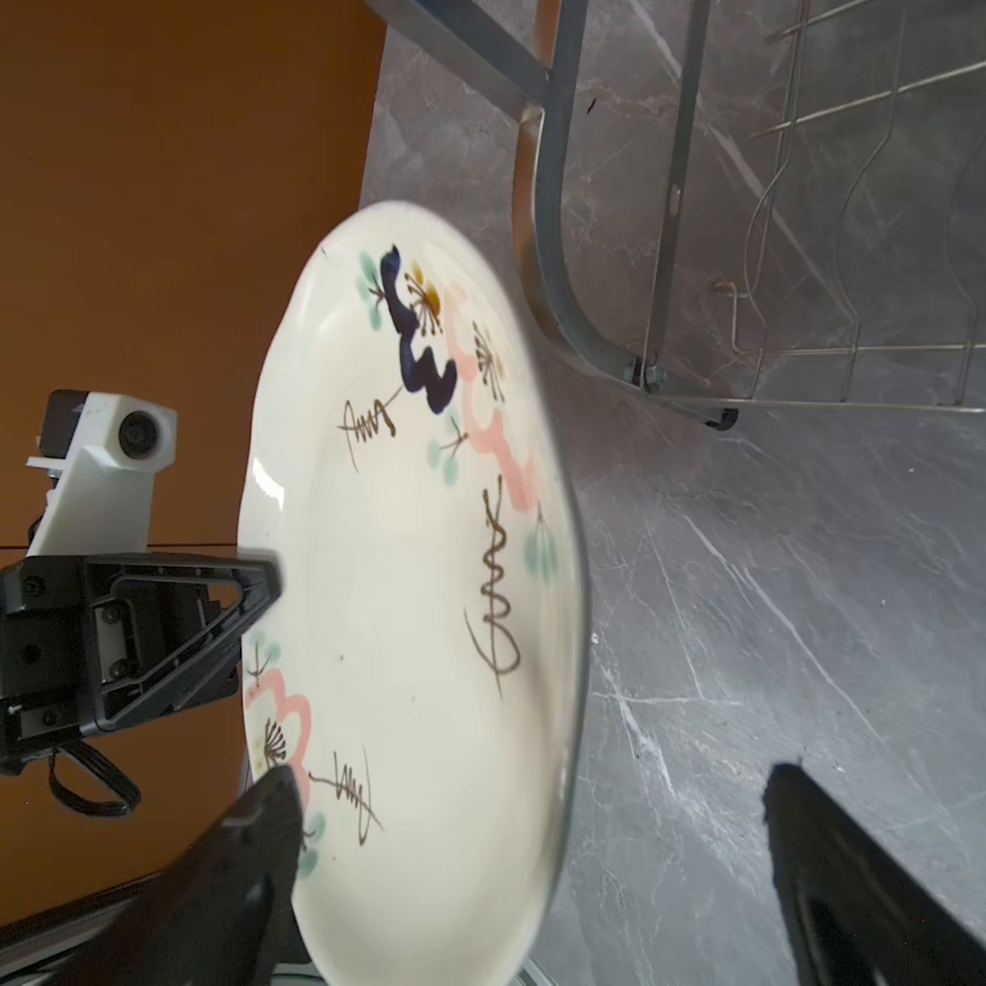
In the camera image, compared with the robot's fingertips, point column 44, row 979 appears lower.
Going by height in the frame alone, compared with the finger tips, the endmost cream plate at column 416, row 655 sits higher.
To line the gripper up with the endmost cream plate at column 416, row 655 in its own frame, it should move 3.1 cm left and 2.6 cm down.
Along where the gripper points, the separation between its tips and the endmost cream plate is 5.9 cm.
